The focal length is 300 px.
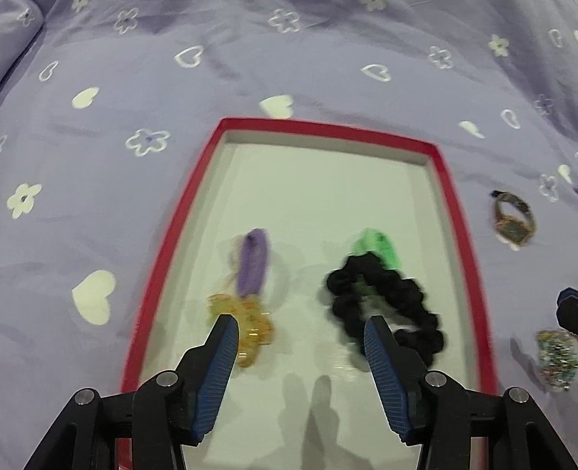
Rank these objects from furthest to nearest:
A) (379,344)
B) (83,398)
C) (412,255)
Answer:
(412,255)
(379,344)
(83,398)

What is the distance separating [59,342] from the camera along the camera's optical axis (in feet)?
0.484

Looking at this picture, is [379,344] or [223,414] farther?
[223,414]

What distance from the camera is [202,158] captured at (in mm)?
232

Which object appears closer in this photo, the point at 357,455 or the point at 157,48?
the point at 357,455

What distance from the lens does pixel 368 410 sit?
5.89 inches

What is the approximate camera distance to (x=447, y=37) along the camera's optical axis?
353mm

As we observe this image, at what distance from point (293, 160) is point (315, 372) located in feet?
0.595

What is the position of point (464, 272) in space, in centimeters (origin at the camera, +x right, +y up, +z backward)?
(12.8, -2.6, -18.9)

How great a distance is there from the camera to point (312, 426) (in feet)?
0.471

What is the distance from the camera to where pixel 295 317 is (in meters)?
0.184

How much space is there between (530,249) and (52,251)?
1.446 ft

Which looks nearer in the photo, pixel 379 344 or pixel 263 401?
pixel 379 344

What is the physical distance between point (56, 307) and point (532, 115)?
69.2cm

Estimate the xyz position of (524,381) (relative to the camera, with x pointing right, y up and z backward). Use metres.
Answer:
(0.183, -0.113, -0.155)

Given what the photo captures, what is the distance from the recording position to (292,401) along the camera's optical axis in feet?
0.502

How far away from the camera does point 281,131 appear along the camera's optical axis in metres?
0.268

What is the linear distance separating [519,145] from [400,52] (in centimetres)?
22.3

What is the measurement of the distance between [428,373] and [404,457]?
109 mm

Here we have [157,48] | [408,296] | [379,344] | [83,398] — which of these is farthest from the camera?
[157,48]

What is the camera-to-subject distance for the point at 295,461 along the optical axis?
13.0 centimetres

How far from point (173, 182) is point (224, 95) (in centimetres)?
13.3

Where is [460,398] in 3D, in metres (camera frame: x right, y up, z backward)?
(0.046, -0.044, -0.062)
